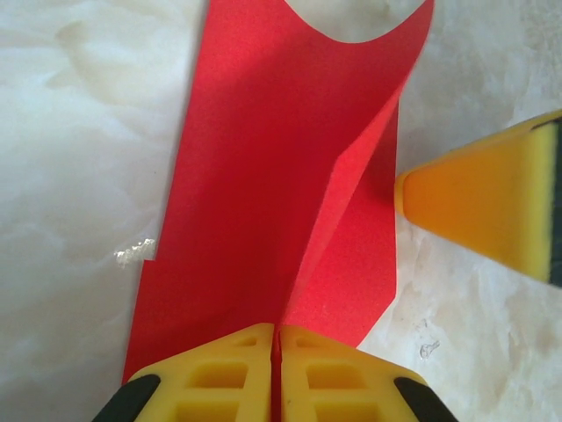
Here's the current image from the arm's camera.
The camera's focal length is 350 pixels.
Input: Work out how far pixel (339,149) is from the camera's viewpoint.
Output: About 13 centimeters from the camera.
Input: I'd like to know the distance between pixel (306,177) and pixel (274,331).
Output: 6 centimeters
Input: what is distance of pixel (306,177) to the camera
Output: About 12 centimeters from the camera.
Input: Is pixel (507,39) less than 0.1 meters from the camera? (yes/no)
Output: no
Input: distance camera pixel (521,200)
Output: About 7 centimeters.
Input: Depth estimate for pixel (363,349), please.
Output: About 13 centimeters.
